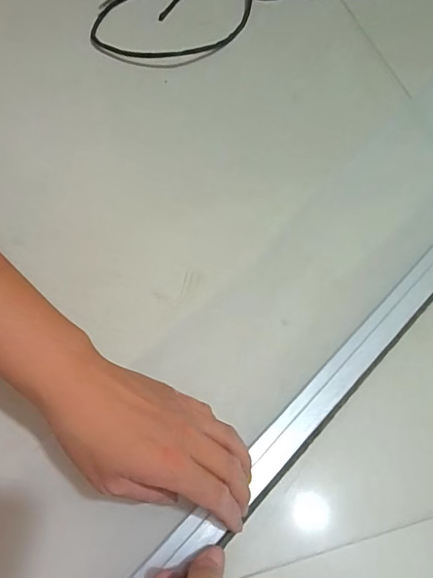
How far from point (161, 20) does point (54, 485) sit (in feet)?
1.885

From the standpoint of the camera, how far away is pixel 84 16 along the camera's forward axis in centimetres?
61.0

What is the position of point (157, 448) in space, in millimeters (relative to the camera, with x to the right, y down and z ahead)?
(-36, 96, 257)

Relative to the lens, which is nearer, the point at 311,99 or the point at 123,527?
the point at 123,527

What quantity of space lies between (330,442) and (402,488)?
6.1 cm

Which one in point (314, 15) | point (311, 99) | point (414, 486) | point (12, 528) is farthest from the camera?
point (314, 15)

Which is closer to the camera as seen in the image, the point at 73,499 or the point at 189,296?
the point at 73,499

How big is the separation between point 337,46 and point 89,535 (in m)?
0.578

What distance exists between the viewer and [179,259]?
423 mm

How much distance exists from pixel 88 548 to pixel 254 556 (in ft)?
0.387

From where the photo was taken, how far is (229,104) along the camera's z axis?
0.526 metres

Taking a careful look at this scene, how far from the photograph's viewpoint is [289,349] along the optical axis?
38.1 cm

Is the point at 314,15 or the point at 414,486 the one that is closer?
the point at 414,486

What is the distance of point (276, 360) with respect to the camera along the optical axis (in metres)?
0.374

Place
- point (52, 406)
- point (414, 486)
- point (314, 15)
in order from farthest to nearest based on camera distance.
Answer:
1. point (314, 15)
2. point (414, 486)
3. point (52, 406)

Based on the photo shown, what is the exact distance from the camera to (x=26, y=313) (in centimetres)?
25.5

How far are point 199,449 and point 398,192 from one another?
34.0 centimetres

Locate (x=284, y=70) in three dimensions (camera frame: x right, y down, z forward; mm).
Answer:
(79, -262, 536)

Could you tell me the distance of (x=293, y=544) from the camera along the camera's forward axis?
318mm

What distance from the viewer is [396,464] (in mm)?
349

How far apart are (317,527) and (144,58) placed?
1.743ft

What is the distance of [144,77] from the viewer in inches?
21.93

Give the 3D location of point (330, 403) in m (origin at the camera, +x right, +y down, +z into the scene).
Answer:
(0.090, 0.092, 0.355)
